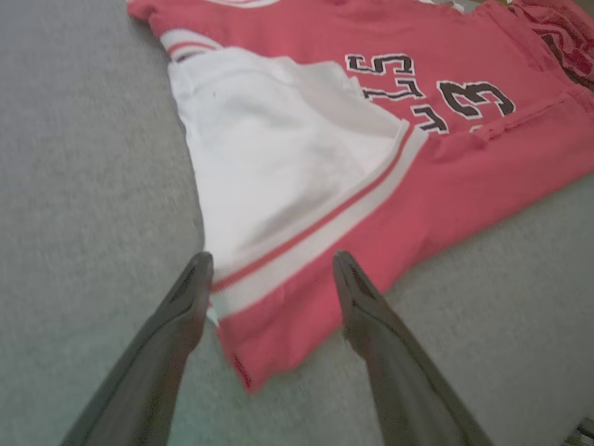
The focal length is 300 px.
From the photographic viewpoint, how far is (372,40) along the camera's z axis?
0.25m

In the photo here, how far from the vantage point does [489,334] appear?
0.16 meters

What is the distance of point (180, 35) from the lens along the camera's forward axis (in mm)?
167

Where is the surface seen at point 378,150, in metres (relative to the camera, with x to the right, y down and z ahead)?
(0.043, -0.038, 0.166)

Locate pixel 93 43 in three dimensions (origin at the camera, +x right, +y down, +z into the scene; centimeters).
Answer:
(-11.7, -10.4, 16.4)

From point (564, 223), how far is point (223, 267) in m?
0.24

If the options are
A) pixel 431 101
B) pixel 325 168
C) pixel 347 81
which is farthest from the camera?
pixel 431 101

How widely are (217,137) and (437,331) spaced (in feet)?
0.46

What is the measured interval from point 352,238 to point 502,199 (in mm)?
120

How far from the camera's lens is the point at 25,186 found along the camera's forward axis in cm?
11.4

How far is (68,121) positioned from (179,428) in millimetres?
143

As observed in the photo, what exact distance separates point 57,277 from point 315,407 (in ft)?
0.36

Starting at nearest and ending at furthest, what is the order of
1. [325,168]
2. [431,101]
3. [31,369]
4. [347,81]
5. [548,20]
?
[31,369] → [325,168] → [347,81] → [431,101] → [548,20]

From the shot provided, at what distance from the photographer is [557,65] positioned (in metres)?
0.35

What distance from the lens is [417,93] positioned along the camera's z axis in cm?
22.7

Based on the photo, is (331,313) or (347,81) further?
(347,81)

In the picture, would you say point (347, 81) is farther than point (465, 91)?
No

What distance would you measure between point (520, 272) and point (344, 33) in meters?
0.21

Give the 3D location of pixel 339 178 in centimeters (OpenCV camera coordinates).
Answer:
(2.0, -2.1, 14.5)

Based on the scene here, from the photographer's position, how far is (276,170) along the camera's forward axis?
134 millimetres

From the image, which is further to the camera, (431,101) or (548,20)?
(548,20)

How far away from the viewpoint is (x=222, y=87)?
0.15 metres

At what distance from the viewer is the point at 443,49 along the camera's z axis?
0.28 m
